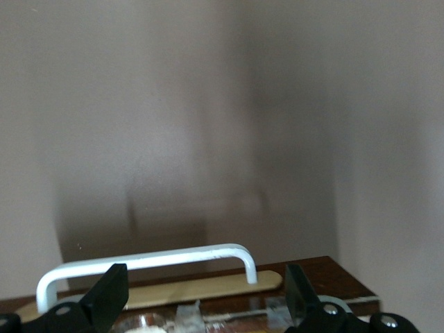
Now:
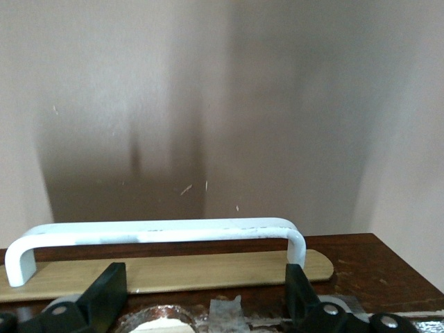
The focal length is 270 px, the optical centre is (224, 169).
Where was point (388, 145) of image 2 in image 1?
[354, 231]
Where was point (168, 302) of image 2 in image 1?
moved
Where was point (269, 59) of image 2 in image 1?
[235, 184]
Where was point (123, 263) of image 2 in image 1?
on the gripper
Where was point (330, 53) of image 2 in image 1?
[282, 172]
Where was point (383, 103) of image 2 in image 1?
[338, 200]
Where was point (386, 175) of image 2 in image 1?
[361, 257]
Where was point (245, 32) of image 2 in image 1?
[213, 170]
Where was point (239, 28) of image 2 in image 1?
[208, 168]
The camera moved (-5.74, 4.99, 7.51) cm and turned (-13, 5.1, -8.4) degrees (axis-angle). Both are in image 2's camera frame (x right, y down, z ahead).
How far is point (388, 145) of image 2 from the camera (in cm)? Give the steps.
Match in image 1: (354, 231)
Lens distortion: small
Corrected for the turn = (354, 231) rotated by (13, -5.1, 8.4) degrees = (317, 183)
Disparity in x = 317 − 388 = -71 px
Pixels from centre = 317 − 224 = 93 px
Depth = (focal length × move right − pixels from centre × move ahead) ÷ disparity = (270 × (-5.74) − 93 × 7.51) ÷ (-71) = (-1549.8 − 698.43) ÷ (-71) = -2248.23 ÷ (-71) = 31.7 cm
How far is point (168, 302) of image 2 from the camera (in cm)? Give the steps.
Match in image 1: it moved, so can't triangulate
Depth ≈ 14.9 cm
